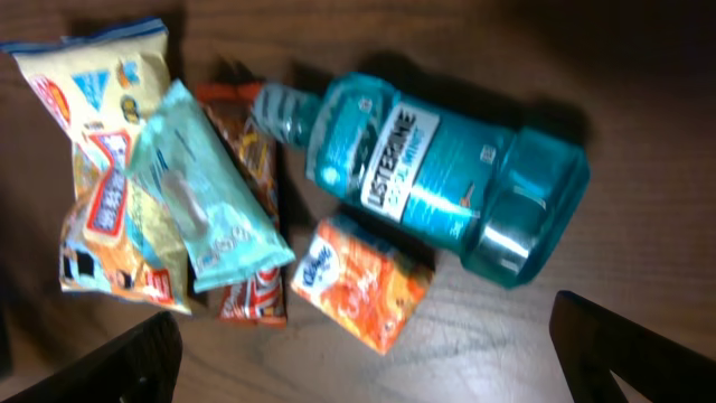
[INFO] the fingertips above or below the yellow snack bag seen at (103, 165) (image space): below
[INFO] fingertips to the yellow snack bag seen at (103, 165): 27.9 cm
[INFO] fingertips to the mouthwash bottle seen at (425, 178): 9.9 cm
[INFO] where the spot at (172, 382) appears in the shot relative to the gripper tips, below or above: below
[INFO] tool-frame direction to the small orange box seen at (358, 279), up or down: down
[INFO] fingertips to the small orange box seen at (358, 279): 11.8 cm
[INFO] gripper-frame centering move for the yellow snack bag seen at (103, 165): left: 19.8 cm, down: 2.1 cm
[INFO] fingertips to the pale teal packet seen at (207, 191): 15.5 cm
